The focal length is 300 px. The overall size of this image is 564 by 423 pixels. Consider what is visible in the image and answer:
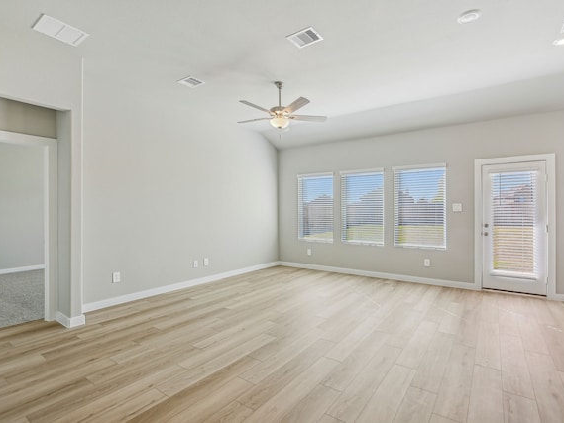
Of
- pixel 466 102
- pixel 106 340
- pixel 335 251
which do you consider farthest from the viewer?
pixel 335 251

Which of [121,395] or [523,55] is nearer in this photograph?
[121,395]

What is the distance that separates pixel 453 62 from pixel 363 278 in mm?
3925

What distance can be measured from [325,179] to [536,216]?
12.5 ft

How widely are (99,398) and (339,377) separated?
180 cm

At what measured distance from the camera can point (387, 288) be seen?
16.7 ft

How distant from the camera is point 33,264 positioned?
698cm

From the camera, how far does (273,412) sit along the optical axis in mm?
2007

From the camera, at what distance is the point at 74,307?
3.64 metres

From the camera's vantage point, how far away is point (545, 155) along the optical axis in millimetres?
4381

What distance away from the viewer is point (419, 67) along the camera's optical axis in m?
3.67

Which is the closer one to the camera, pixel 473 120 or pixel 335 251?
pixel 473 120

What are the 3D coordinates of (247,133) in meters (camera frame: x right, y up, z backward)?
(-0.75, 1.71, -6.55)

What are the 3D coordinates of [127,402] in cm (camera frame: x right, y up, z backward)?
(-109, -135, -215)

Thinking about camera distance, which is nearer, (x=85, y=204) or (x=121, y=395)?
(x=121, y=395)

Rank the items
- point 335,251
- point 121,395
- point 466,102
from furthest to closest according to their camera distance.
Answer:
point 335,251
point 466,102
point 121,395

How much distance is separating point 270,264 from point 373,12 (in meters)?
5.53

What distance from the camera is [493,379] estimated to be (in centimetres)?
233

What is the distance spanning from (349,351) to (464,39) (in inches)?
133

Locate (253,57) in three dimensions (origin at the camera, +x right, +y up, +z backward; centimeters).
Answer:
(-33, 181, -352)

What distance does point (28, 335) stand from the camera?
339 centimetres

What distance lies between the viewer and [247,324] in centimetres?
359

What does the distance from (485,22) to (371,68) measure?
127cm
